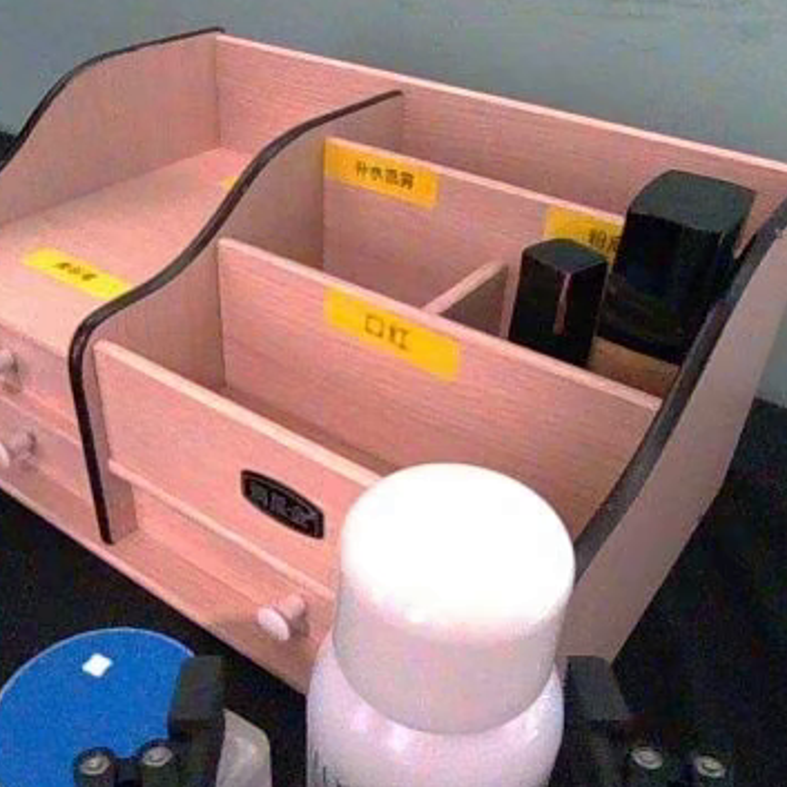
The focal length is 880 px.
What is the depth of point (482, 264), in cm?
31.1
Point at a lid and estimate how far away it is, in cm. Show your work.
Position in the image: (455, 558)
Edges: (340, 589), (564, 606)
Apparent size = sqrt((564 - 340)**2 + (606 - 589)**2) = 225 px
Actual size ~ 3.2 cm
Depth = focal length * actual size / apparent size = 880 * 3.2 / 225 = 12.5 cm
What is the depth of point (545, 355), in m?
0.267
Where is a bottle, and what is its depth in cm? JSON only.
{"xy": [435, 687], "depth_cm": 12.5}
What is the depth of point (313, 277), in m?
0.281
